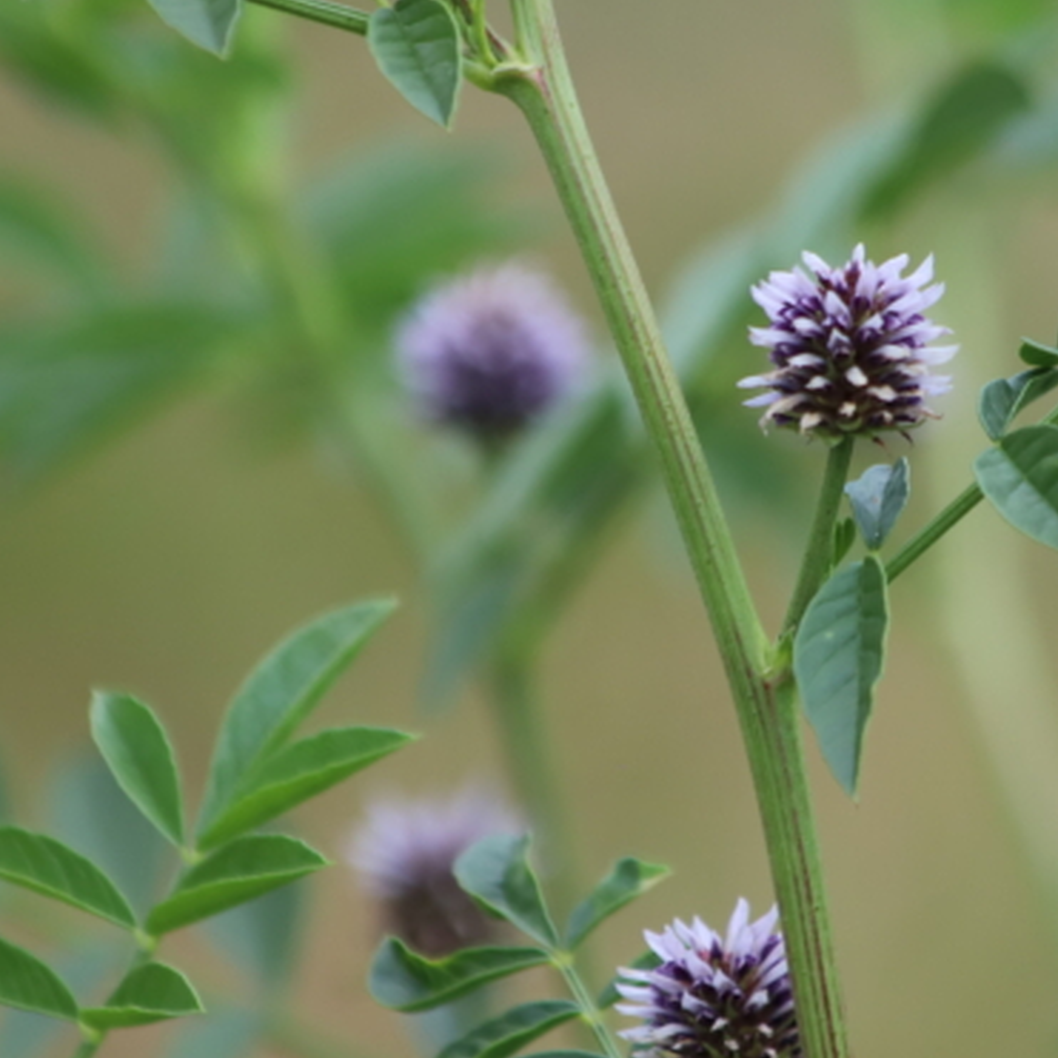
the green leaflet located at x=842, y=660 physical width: 0.009 m
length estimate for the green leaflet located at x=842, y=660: 0.024 m
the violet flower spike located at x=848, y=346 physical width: 0.021 m
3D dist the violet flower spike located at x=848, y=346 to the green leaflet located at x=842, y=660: 0.042 m
